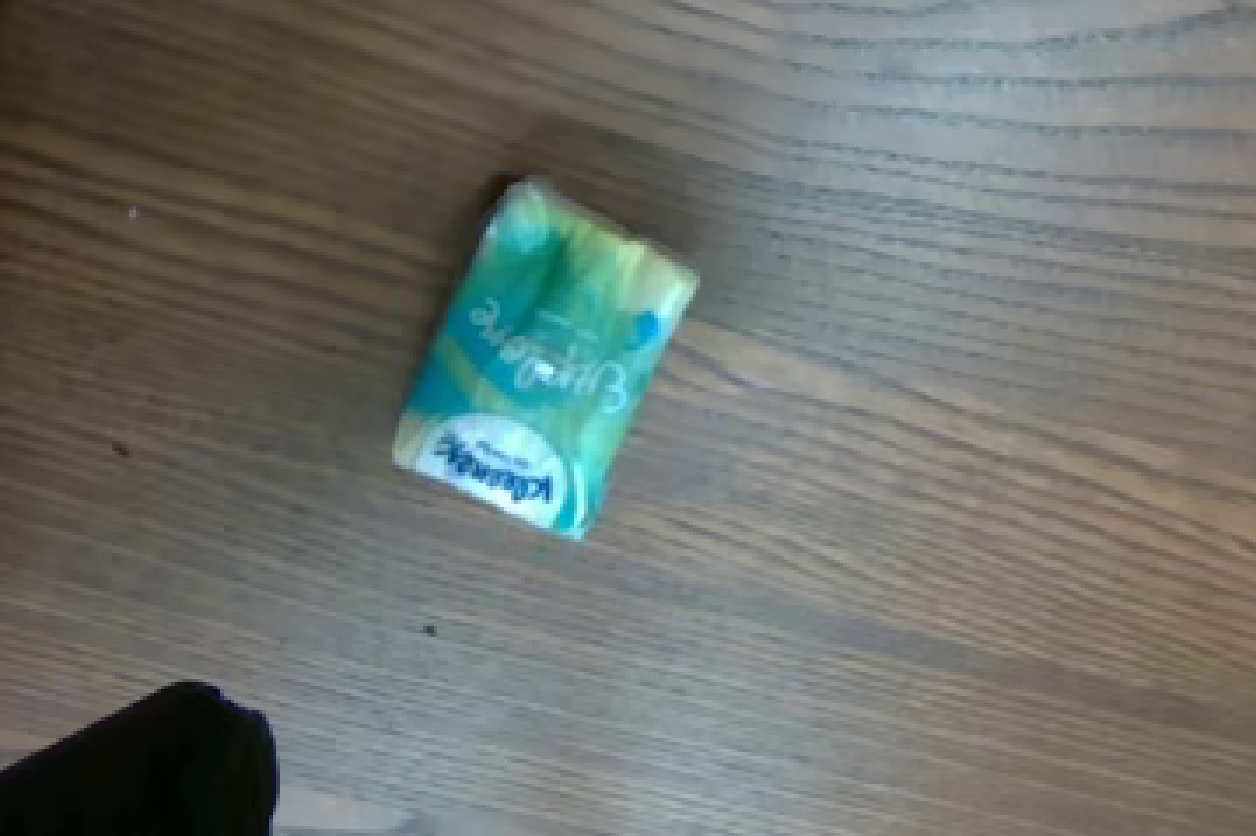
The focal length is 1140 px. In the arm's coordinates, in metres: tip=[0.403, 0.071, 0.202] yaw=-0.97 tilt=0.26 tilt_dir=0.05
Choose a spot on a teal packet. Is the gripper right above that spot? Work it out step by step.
Teal packet: at (568, 302)
Going straight down, the gripper lands at: (679, 320)
Gap right in the image ≈ -0.025 m
Gap up in the image ≈ 0.005 m
Image right, in the arm's axes = (cos(yaw), sin(yaw)) = (cos(-0.97), sin(-0.97)) = (0.565, -0.825)
Image up, in the arm's axes = (-sin(yaw), cos(yaw)) = (0.825, 0.565)
Move = gap right × image right + gap up × image up = -0.025 × (0.565, -0.825) + 0.005 × (0.825, 0.565) = (-0.010, 0.023) m
Goal = tip + move = (0.403, 0.071) + (-0.010, 0.023) = (0.393, 0.094) m
Length of the move = √((-0.010)² + 0.023²) = 0.025 m
Lined up (within 0.02 m)? 0.025 ≥ 0.02, so no
